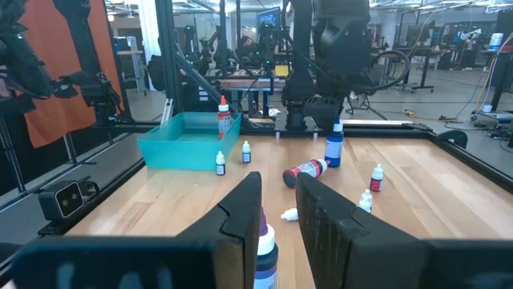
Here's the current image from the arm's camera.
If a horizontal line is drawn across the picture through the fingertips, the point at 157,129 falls above it.
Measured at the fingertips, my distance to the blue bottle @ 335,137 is 44.9 centimetres.
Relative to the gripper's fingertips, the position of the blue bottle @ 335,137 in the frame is higher.
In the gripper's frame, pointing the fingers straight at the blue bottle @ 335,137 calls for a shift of 15.0 centimetres right and 11.9 centimetres down.
